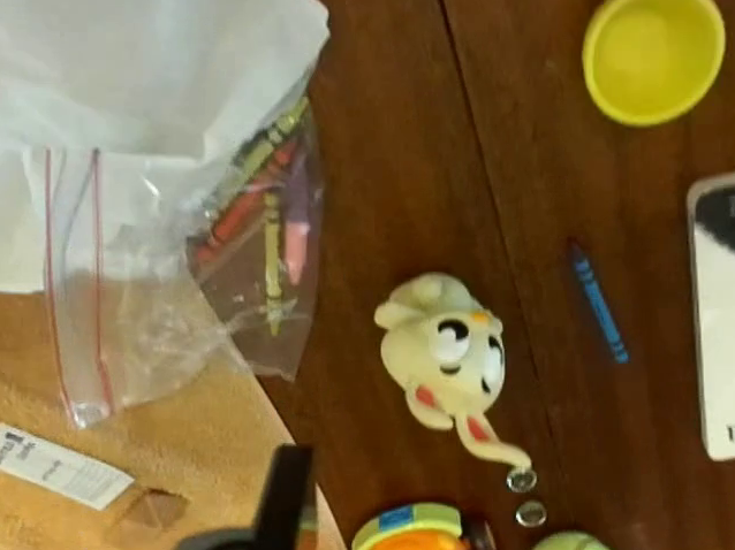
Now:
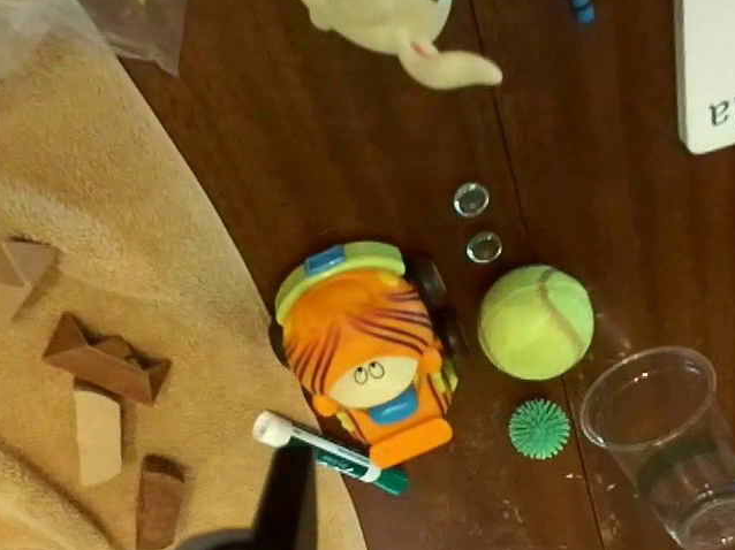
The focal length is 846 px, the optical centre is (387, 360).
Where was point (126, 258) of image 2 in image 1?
[237, 506]
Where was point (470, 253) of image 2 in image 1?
[519, 518]
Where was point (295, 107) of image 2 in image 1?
[383, 405]
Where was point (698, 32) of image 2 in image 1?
[716, 375]
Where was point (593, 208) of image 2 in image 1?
[627, 490]
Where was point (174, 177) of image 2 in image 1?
hidden
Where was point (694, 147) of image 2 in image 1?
[714, 455]
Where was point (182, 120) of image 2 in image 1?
[294, 409]
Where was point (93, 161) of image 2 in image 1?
[223, 437]
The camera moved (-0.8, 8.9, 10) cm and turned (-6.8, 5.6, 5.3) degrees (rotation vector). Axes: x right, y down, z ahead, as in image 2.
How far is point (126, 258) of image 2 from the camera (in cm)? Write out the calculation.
In image 1: (237, 506)
Lens distortion: small
With the camera's turn undone = (237, 506) rotated by (6.8, -5.6, -5.3) degrees = (163, 423)
Shift in y = 423 - 258 = 165 px
Pixels from centre = 423 - 360 = 63 px
Depth = (focal length · move down - pixels from centre · move ahead) / shift = (846 · 8.9 - 63 · 10) / 165 = (7529.4 - 630) / 165 = 6899.4 / 165 = 41.8 cm
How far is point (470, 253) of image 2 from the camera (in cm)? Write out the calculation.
In image 1: (519, 518)
Lens distortion: small
With the camera's turn undone = (519, 518) rotated by (6.8, -5.6, -5.3) degrees = (443, 406)
Shift in y = 406 - 253 = 153 px
Pixels from centre = 406 - 360 = 46 px
Depth = (focal length · move down - pixels from centre · move ahead) / shift = (846 · 8.9 - 46 · 10) / 153 = (7529.4 - 460) / 153 = 7069.4 / 153 = 46.2 cm
